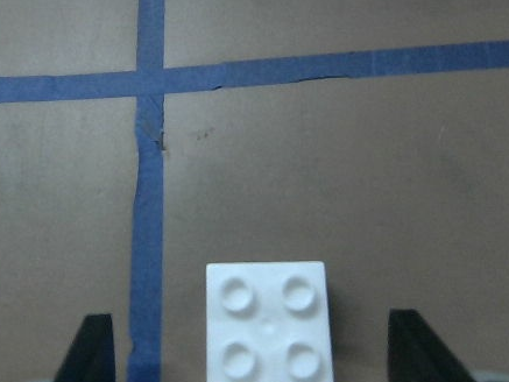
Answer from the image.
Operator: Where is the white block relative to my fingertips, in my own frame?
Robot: Right: 0.003 m; up: 0.016 m; back: 0.018 m.
